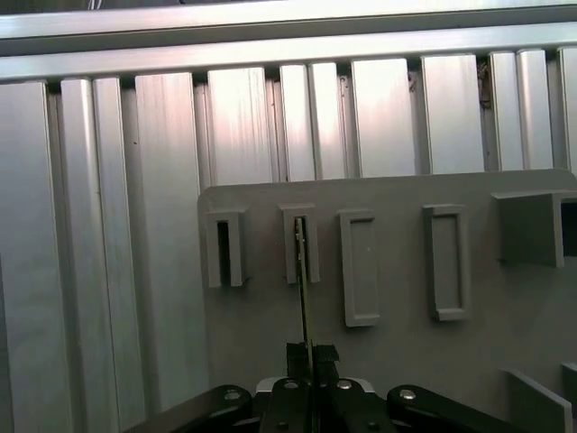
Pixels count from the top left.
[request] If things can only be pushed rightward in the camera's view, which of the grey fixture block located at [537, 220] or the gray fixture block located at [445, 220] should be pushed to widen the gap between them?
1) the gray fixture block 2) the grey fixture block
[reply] 2
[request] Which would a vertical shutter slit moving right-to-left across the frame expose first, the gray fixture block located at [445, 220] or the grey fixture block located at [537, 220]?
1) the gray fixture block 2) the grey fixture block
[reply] 2
